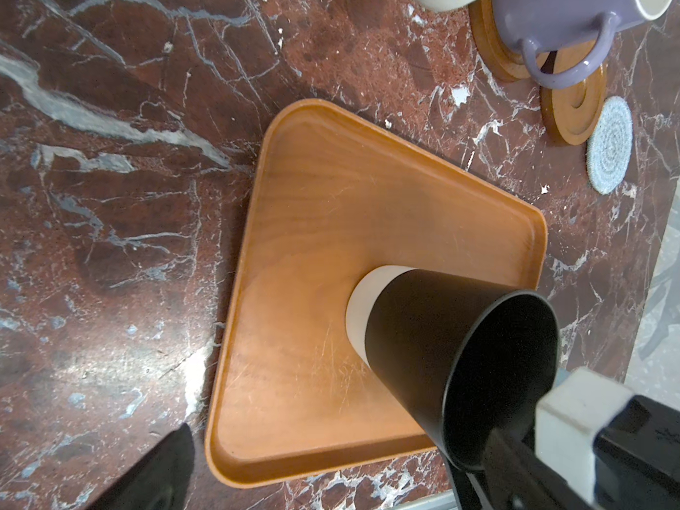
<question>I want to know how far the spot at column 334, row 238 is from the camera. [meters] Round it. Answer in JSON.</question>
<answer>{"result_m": 0.22}</answer>
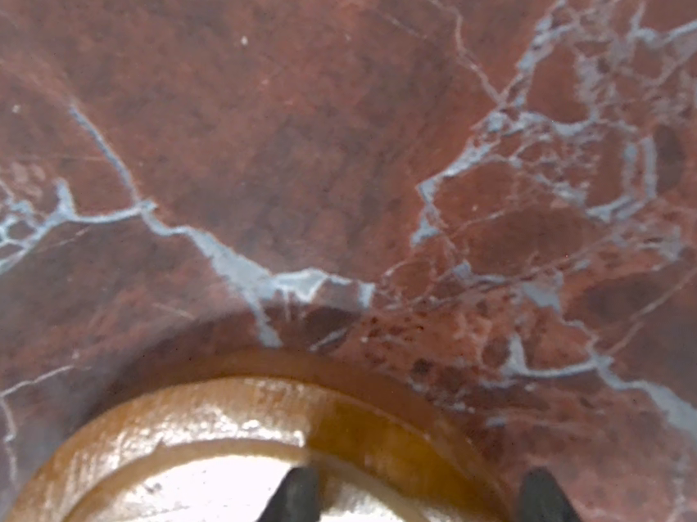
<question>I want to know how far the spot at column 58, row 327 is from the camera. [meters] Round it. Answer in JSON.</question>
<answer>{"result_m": 0.12}</answer>
